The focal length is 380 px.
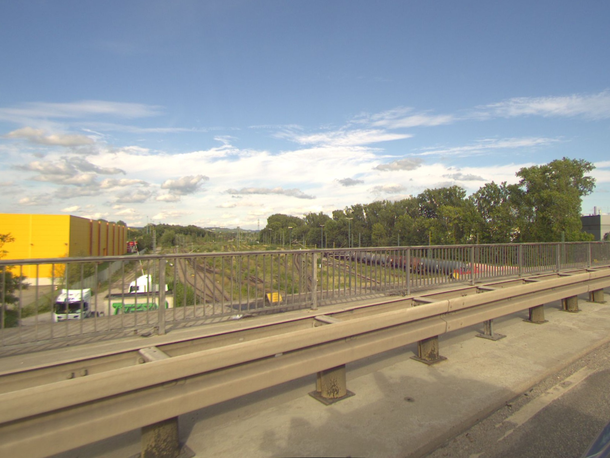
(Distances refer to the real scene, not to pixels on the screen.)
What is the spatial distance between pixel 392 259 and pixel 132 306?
39453 mm

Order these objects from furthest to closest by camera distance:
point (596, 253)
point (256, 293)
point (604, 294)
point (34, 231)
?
point (34, 231)
point (256, 293)
point (596, 253)
point (604, 294)

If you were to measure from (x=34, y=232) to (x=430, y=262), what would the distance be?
89.0m

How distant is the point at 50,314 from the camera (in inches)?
1809

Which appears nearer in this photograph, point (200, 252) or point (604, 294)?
point (200, 252)

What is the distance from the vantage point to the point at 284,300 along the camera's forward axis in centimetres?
5964

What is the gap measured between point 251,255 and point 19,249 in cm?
8965

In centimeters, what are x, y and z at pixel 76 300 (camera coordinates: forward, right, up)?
(3830, -2220, -667)

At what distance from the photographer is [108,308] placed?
40.1 meters

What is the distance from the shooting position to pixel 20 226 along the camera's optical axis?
76.7m

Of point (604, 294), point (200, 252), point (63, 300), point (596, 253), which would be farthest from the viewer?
point (63, 300)

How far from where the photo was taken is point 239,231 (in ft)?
216

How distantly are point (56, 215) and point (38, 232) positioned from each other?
14.7 ft

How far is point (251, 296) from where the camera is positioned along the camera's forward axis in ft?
195

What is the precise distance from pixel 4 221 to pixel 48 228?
7.37 m

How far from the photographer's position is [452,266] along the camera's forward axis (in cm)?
886

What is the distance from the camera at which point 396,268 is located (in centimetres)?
759

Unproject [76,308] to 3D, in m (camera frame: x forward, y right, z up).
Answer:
(38.34, -22.25, -7.48)

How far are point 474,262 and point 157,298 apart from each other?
127ft

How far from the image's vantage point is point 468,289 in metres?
8.41

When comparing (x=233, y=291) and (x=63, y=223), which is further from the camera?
(x=63, y=223)

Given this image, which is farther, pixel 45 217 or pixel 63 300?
pixel 45 217

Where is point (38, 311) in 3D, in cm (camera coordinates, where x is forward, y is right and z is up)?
(4751, -3201, -955)
